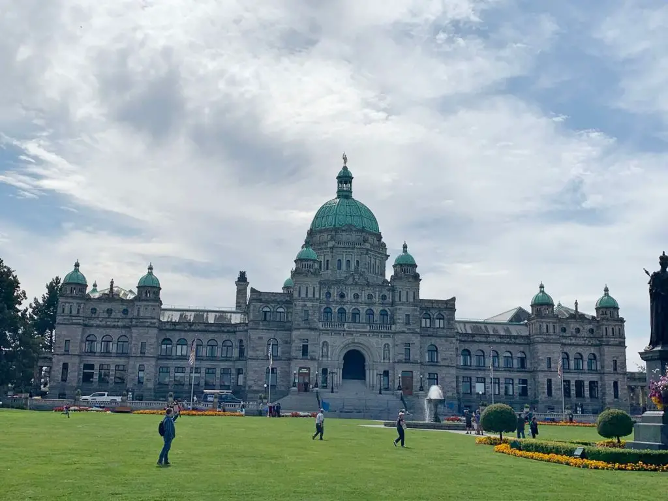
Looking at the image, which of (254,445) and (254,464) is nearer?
(254,464)

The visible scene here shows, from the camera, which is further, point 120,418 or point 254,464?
point 120,418

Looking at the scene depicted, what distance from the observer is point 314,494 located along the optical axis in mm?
20359

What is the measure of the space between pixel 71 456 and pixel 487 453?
19454 millimetres

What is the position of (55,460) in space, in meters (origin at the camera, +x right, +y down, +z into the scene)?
(-10.09, 7.63, 26.08)

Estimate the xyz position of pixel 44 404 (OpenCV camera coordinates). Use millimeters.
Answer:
(-30836, 16406, 76438)

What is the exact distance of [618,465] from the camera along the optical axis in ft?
93.6

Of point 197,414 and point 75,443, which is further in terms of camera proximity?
point 197,414

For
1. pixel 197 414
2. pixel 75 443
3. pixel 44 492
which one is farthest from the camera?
pixel 197 414

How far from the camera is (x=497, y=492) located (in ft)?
71.5

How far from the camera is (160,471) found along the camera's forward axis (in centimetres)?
2416

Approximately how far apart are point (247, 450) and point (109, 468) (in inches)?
351

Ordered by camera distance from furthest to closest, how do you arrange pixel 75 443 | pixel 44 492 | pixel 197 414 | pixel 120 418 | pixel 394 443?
pixel 197 414 → pixel 120 418 → pixel 394 443 → pixel 75 443 → pixel 44 492

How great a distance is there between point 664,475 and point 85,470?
20.8m

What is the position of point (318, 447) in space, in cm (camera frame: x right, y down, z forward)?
(-75, 968, 3525)

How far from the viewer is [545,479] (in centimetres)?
2483

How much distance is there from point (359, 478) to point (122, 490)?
311 inches

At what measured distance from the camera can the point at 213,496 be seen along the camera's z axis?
19.7 metres

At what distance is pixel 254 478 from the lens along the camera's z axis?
23219mm

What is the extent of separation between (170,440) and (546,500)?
13.3 metres

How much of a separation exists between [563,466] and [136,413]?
51590 millimetres

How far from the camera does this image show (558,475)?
85.3 ft

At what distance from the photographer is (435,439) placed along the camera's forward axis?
1785 inches
